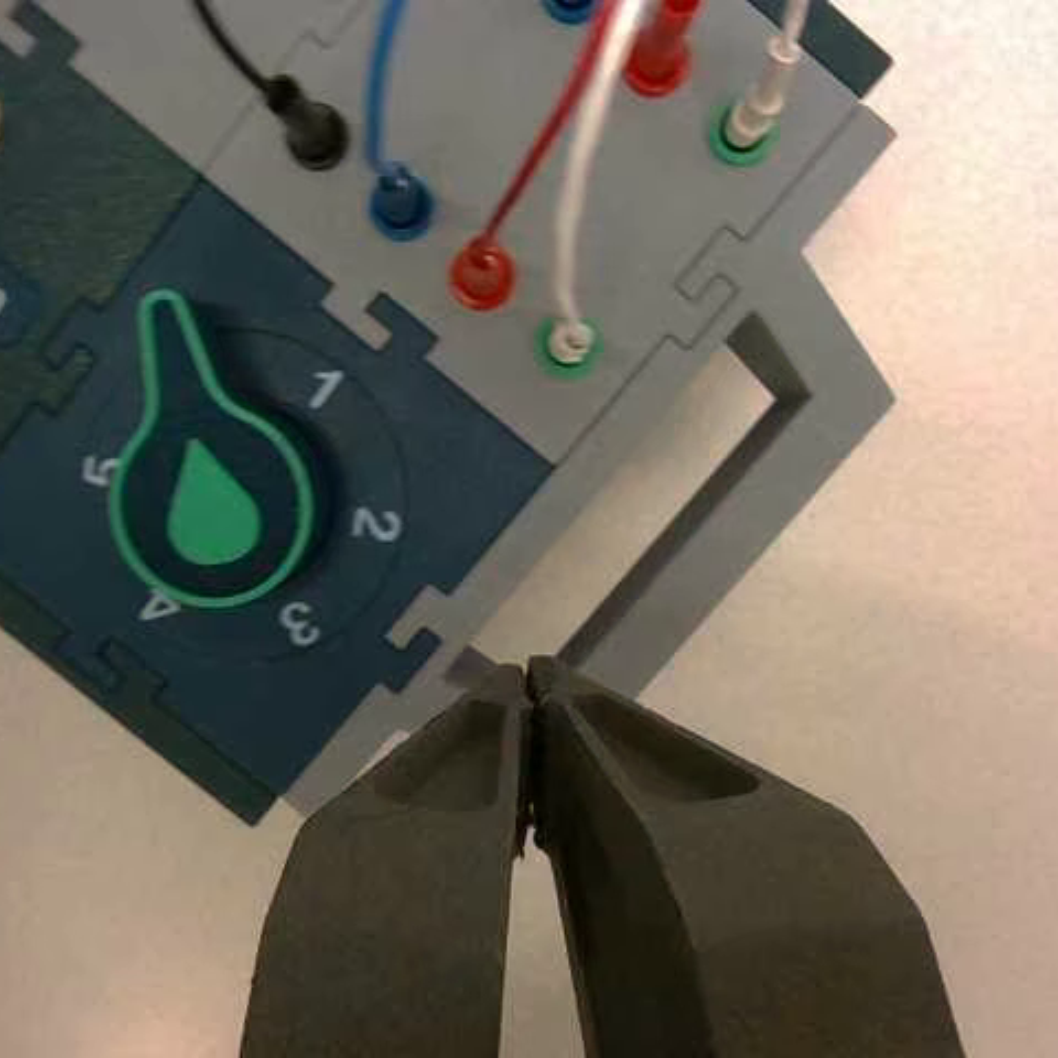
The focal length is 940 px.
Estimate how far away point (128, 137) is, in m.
0.205
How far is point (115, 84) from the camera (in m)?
0.203
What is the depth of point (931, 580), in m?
0.292
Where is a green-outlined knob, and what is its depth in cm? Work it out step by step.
Pixel: (210, 486)
Edge pixels: (131, 440), (307, 468)
Apparent span = √((307 − 131)² + (468 − 440)²) = 178 px
Real span ≈ 3.7 cm
Depth = focal length × real span ÷ apparent span = 940 × 3.7 ÷ 178 = 19.5 cm
